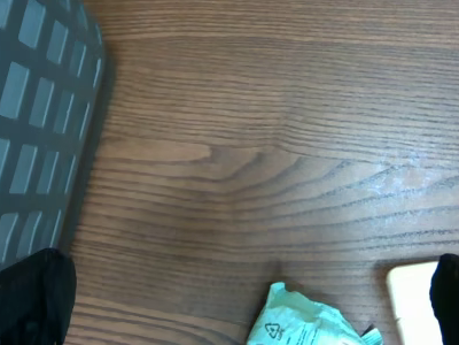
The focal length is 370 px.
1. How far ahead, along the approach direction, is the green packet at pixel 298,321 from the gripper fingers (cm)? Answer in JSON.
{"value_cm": 8.8}
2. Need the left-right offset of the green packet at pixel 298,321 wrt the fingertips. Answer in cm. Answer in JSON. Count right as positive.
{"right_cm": 3.1}
